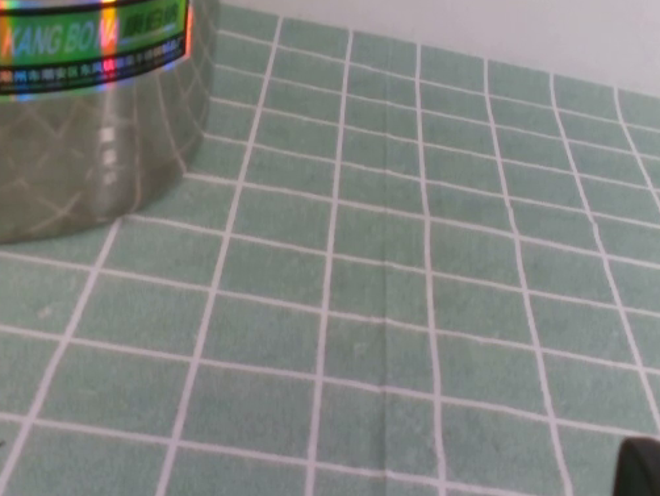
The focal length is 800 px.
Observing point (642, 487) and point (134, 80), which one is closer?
point (642, 487)

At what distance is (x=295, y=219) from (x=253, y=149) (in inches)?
2.27

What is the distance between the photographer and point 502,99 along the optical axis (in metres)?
0.528

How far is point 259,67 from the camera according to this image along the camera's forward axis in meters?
0.488

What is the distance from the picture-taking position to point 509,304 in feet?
1.211

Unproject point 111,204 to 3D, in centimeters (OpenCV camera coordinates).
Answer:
(-9.3, -1.8, 34.5)

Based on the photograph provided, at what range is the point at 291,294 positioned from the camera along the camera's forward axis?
34.3 cm

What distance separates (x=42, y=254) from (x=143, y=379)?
0.252 ft

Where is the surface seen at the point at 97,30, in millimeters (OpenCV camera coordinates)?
(-81, -76, 287)

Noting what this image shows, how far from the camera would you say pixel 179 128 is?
0.358 metres

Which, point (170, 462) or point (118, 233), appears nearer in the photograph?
point (170, 462)

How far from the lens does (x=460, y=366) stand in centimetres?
33.1

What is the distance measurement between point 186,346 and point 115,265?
0.053 m

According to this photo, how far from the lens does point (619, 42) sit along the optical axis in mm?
566

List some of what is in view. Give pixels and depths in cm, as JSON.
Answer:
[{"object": "pot wall", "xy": [70, 107], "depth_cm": 30.1}]

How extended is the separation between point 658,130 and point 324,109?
0.239m

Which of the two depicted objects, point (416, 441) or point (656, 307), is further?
point (656, 307)

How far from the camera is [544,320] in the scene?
14.41 inches
